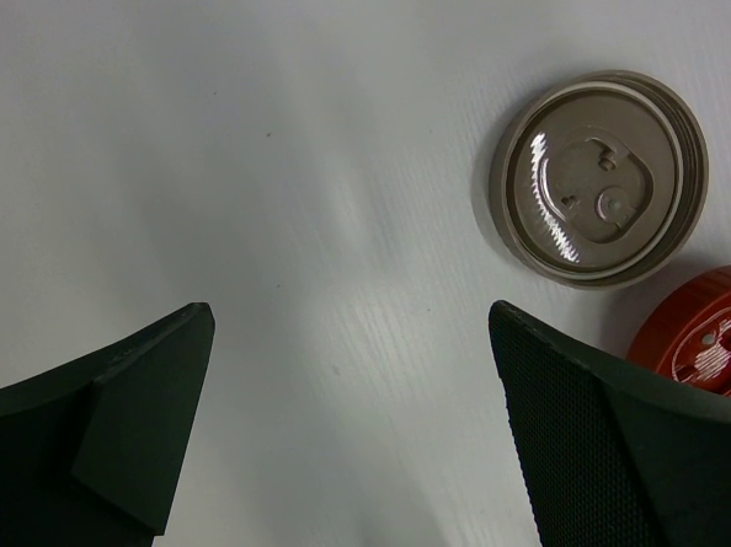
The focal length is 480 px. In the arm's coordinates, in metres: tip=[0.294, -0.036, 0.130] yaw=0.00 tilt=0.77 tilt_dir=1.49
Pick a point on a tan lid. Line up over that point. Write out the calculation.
Tan lid: at (596, 180)
Where the gripper would land: (332, 267)
Gap right in the picture ≈ 0.146 m
Gap up in the picture ≈ 0.047 m
Picture right, in the arm's axes = (cos(yaw), sin(yaw)) = (cos(0.00), sin(0.00)) = (1.000, 0.000)
Picture up, in the arm's axes = (-sin(yaw), cos(yaw)) = (0.000, 1.000)
Move = gap right × picture right + gap up × picture up = 0.146 × (1.000, 0.000) + 0.047 × (0.000, 1.000) = (0.146, 0.047) m
New position = tip + move = (0.294, -0.036) + (0.146, 0.047) = (0.440, 0.011) m
Length of the move = √(0.146² + 0.047²) = 0.153 m
Lined up before the move (within 0.02 m)? 0.153 ≥ 0.02, so no
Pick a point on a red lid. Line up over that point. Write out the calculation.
Red lid: at (698, 344)
Where the gripper would land: (332, 267)
Gap right in the picture ≈ 0.201 m
Gap up in the picture ≈ -0.044 m
Picture right, in the arm's axes = (cos(yaw), sin(yaw)) = (cos(0.00), sin(0.00)) = (1.000, 0.000)
Picture up, in the arm's axes = (-sin(yaw), cos(yaw)) = (0.000, 1.000)
Move = gap right × picture right + gap up × picture up = 0.201 × (1.000, 0.000) + (-0.044) × (0.000, 1.000) = (0.201, -0.044) m
New position = tip + move = (0.294, -0.036) + (0.201, -0.044) = (0.495, -0.080) m
Length of the move = √(0.201² + (-0.044)²) = 0.206 m
Lined up before the move (within 0.02 m)? 0.206 ≥ 0.02, so no
